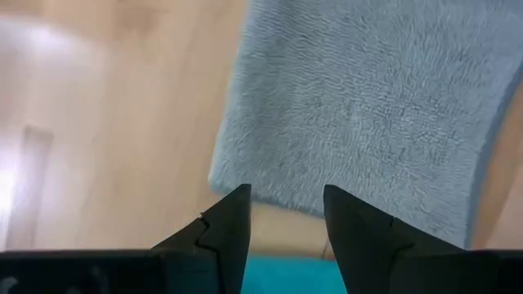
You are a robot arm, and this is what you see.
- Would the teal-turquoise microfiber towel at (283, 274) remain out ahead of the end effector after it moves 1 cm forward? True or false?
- True.
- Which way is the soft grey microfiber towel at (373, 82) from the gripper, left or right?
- Easy: right.
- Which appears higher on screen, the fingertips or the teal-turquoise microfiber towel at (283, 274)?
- The fingertips are higher in the 2D image.
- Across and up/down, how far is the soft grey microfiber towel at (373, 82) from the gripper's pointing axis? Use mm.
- Shift 53 mm right and 40 mm up.
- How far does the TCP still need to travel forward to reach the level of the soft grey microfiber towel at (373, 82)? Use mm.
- About 60 mm, forward only.
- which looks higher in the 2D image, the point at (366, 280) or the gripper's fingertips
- The gripper's fingertips are higher in the 2D image.
